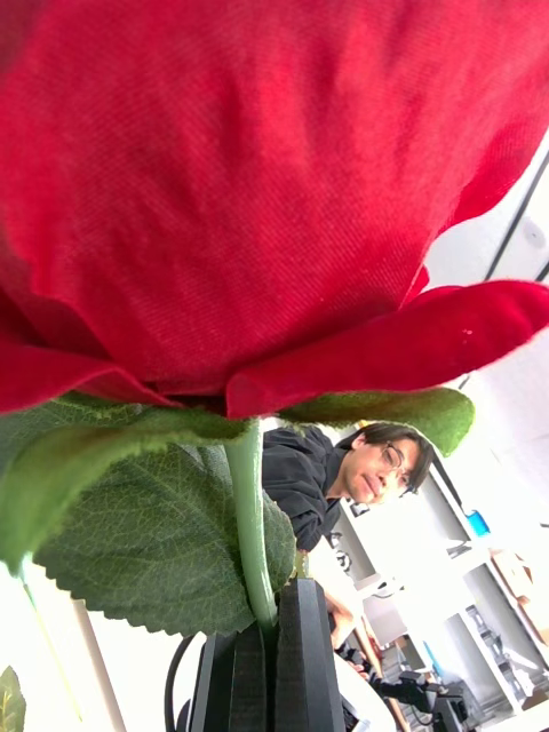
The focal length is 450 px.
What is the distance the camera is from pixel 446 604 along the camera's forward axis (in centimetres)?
248.5

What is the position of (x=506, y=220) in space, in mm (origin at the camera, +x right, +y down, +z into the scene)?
(1626, -1018, 3094)

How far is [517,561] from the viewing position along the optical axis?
4844 millimetres

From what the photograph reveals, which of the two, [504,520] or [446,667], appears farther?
[504,520]

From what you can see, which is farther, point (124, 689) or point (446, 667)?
point (446, 667)

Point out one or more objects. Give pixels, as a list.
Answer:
- bloom (263, 173)

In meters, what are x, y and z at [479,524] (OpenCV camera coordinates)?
(2.392, 1.826, 5.134)

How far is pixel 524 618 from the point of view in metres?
4.500

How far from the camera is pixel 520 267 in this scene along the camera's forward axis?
126.22 inches

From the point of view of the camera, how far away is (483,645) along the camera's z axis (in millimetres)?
4465

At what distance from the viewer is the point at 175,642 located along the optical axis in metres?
0.655

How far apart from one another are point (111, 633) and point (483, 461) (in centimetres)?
564.1

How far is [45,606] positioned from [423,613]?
104.85 inches

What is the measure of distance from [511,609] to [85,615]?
17.514 feet

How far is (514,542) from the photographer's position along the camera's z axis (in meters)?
4.953

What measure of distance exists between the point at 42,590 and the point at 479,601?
536.3cm

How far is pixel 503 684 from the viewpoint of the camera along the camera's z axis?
4272 millimetres
